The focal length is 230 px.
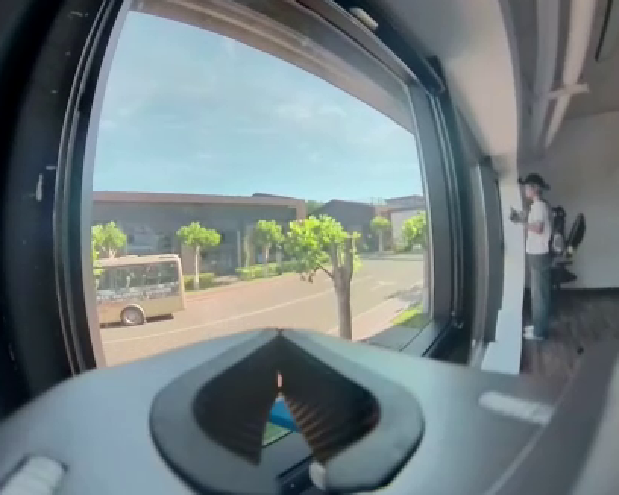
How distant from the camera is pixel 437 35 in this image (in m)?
0.47

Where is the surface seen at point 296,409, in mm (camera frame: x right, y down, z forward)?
(-4, 78, 100)

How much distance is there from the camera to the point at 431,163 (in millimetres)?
629

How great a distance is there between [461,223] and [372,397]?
70.2cm

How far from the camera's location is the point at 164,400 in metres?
0.05

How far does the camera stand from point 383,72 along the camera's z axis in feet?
1.74

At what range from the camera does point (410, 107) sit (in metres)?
0.63

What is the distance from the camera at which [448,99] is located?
1.893 ft

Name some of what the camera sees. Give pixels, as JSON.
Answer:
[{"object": "person", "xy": [533, 251]}]

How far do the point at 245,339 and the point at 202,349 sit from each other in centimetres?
1.8

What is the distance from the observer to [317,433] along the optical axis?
0.09 meters

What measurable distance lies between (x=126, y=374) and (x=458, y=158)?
79.4 centimetres

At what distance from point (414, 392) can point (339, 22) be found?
59.2 centimetres

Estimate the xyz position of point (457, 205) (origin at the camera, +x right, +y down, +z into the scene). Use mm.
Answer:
(429, -111, 613)

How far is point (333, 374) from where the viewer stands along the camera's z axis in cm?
7.7
